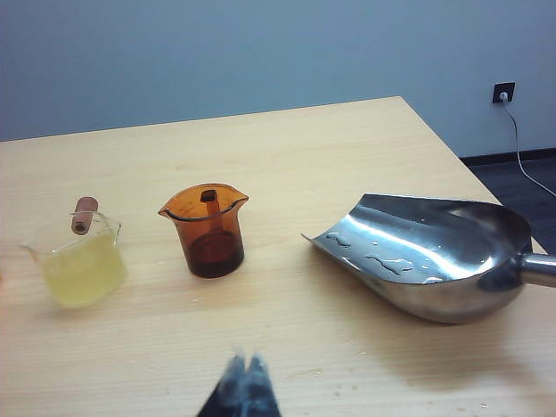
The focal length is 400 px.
Give me the range from the camera to the spot at (50,100).
(1) 161.3 centimeters
(2) 281.8 centimeters
1
Give me the range from the camera to the steel scoop at (422,252).
(1) 49.5 centimeters
(2) 30.8 centimeters
2
Give me the range from the camera to the spot at (363,102).
(1) 47.7 centimeters
(2) 33.6 centimeters
(3) 67.7 centimeters
(4) 23.6 centimeters
3
